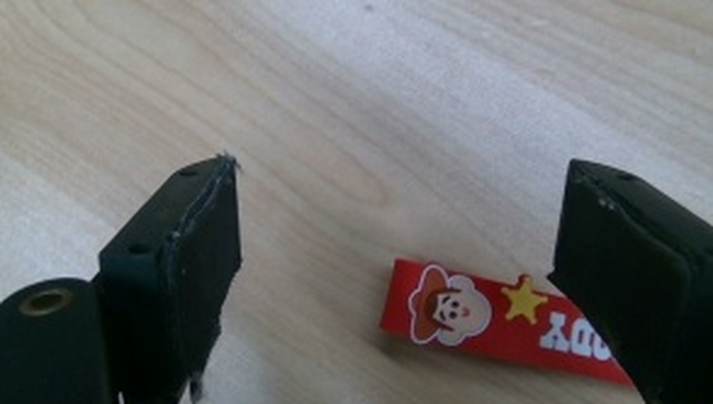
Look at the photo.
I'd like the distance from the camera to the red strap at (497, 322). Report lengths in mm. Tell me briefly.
116 mm.
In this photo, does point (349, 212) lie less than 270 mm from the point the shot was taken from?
yes
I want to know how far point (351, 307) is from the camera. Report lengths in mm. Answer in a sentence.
It's roughly 130 mm from the lens.
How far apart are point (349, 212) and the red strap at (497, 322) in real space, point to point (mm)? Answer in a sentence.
My estimate is 43 mm.
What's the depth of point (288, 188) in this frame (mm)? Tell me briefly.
Maybe 134 mm.
